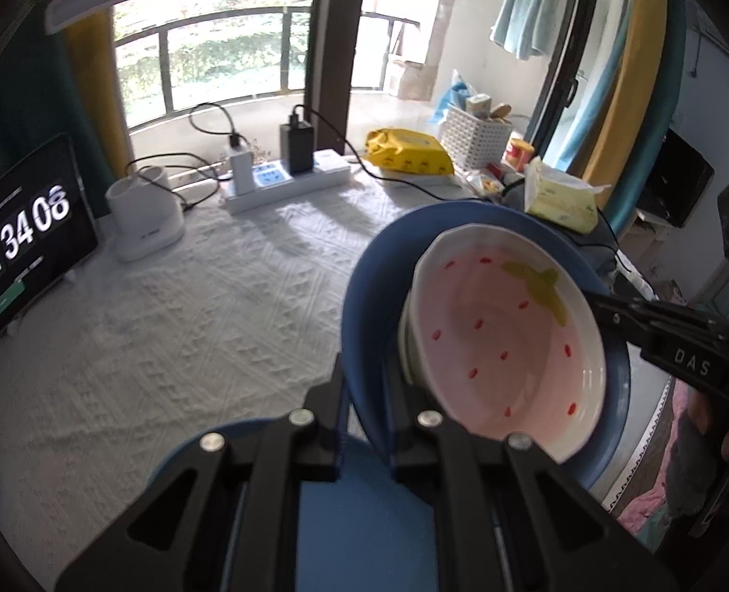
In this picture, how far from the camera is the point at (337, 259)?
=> 312 mm
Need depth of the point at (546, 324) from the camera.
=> 154 mm
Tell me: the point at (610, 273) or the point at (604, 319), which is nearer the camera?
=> The point at (604, 319)
